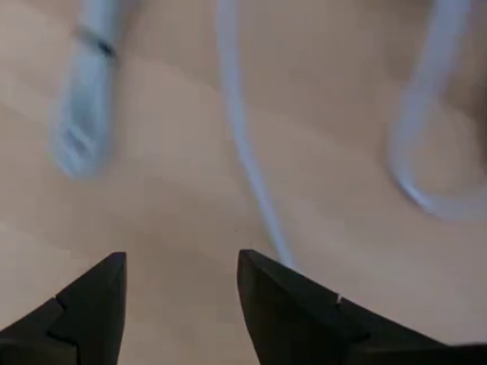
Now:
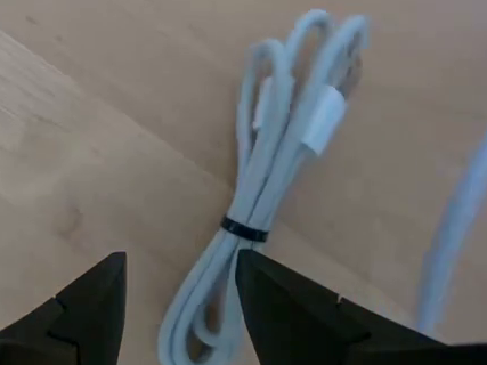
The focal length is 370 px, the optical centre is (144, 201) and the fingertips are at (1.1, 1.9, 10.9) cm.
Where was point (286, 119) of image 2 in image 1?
out of view
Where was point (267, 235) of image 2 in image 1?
[114, 50]
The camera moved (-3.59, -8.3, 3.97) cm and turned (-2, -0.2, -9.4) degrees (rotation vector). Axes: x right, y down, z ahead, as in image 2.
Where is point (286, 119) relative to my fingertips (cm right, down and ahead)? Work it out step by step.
Same point in image 1: out of view, so can't triangulate
Depth ≈ 10.9 cm
Right of the camera = (x - centre x) · depth / focal length = (286 - 144) · 10.9 / 370 = 4.2 cm
Down from the camera = (y - centre y) · depth / focal length = (119 - 201) · 10.9 / 370 = -2.4 cm
Offset = (right, down, depth) - fingertips = (4.2, -2.4, 10.9) - (1.1, 1.9, 10.9) = (3.1, -4.3, 0.0) cm
Between the fingers? no
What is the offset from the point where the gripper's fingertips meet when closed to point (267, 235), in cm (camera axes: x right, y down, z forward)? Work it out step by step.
Same point in image 1: (114, 50)
Lens distortion: small
With the camera's turn undone = (114, 50) rotated by (2, 0.2, 9.4) degrees = (141, 32)
Shift in y = 32 - 235 = -203 px
Pixels from centre = 32 - 201 = -169 px
Depth = (focal length · move down - pixels from centre · move ahead) / shift = (370 · (-8.3) - (-169) · 3.97) / (-203) = (-3071 - (-670.93)) / (-203) = -2400.07 / (-203) = 11.8 cm
Right of the camera = (x - centre x) · depth / focal length = (267 - 144) · 11.8 / 370 = 3.9 cm
Down from the camera = (y - centre y) · depth / focal length = (235 - 201) · 11.8 / 370 = 1.1 cm
Offset = (right, down, depth) - fingertips = (3.9, 1.1, 11.8) - (1.1, 1.9, 10.9) = (2.8, -0.8, 0.9) cm
Between the fingers? maybe
